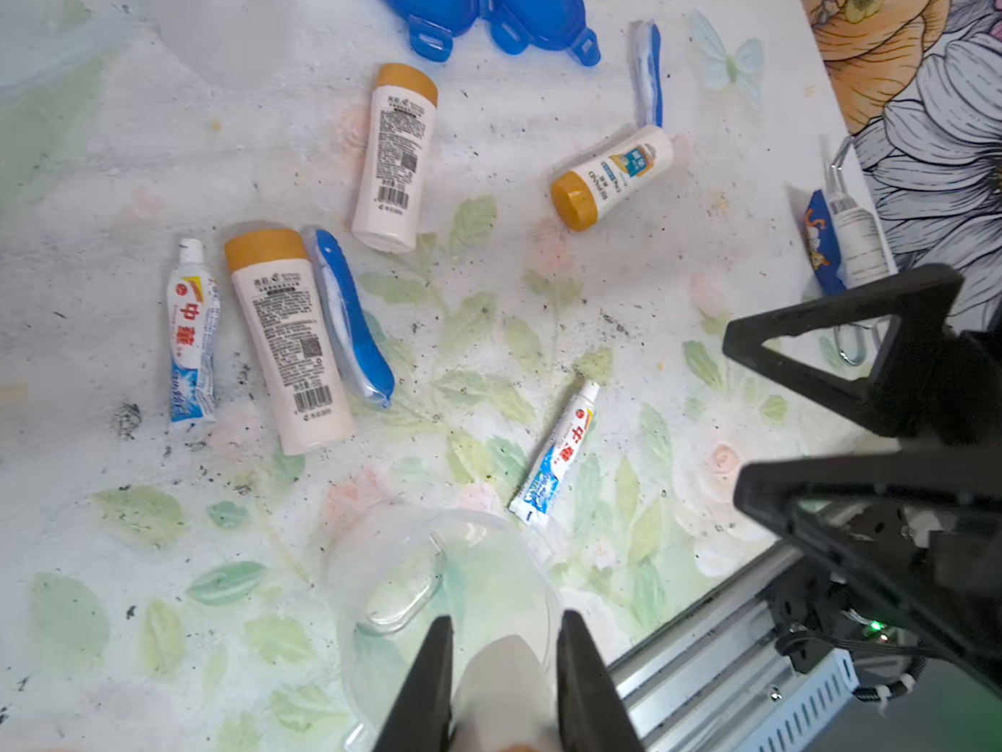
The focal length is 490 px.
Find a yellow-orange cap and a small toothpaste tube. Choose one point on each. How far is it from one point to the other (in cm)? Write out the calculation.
Yellow-orange cap: at (268, 245), depth ≈ 27.4 cm
Small toothpaste tube: at (533, 501), depth ≈ 32.7 cm
Difference in the image plane ≈ 21.2 cm
Depth difference = 32.7 - 27.4 = 5.3 cm
Total distance = √(difference in the image plane² + depth difference²) = √(21.2² + 5.3²) = 21.9 cm
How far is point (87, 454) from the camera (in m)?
0.243
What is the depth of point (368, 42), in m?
0.345
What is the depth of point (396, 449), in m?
0.304
